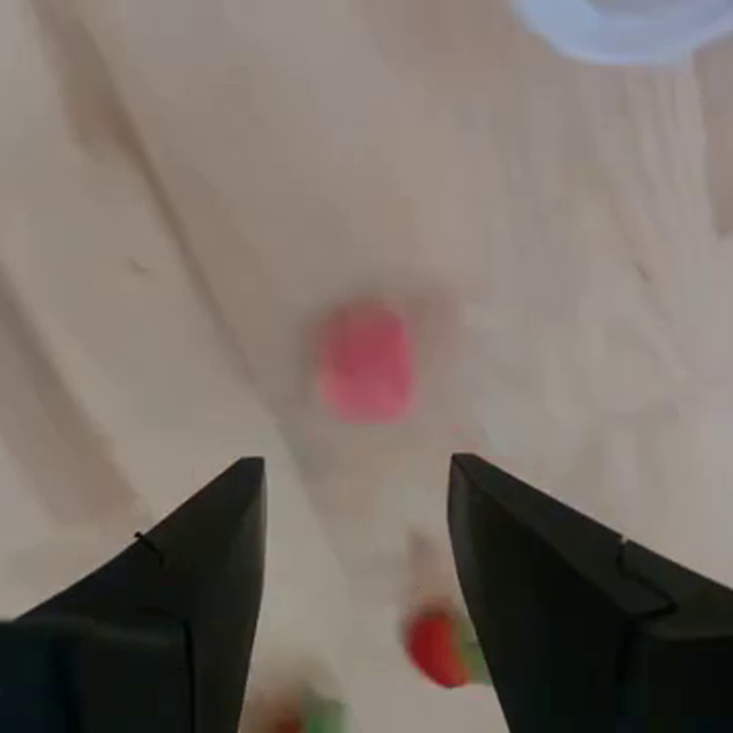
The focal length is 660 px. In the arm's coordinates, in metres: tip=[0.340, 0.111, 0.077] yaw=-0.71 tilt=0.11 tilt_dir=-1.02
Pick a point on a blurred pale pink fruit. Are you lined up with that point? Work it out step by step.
Blurred pale pink fruit: pixel (365, 361)
Spot straight below the gripper: (297, 323)
Gap right in the image ≈ 0.020 m
Gap up in the image ≈ -0.013 m
Image right, in the arm's axes = (cos(yaw), sin(yaw)) = (cos(-0.71), sin(-0.71)) = (0.758, -0.652)
Image up, in the arm's axes = (-sin(yaw), cos(yaw)) = (0.652, 0.758)
Move = gap right × image right + gap up × image up = 0.020 × (0.758, -0.652) + (-0.013) × (0.652, 0.758) = (0.007, -0.023) m
New position = tip + move = (0.340, 0.111) + (0.007, -0.023) = (0.347, 0.088) m
Distance to move = √(0.007² + (-0.023)²) = 0.024 m
Lined up (within 0.02 m)? 0.024 ≥ 0.02, so no
